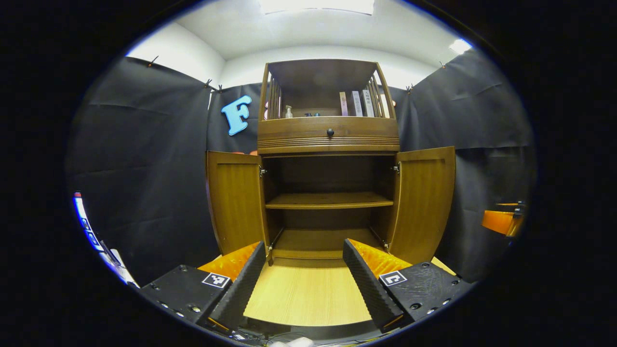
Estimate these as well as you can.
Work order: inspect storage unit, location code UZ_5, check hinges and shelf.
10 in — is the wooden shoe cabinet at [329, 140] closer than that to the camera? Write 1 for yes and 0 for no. 0
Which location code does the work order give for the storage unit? The work order gives the location code UZ_5.
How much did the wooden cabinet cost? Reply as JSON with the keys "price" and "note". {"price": null, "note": "The photo can't show what the cabinet cost."}
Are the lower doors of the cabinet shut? No, they're open.
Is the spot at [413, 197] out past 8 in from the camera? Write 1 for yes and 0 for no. 1
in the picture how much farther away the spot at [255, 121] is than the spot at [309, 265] 15 in
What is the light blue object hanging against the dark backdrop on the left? A letter F
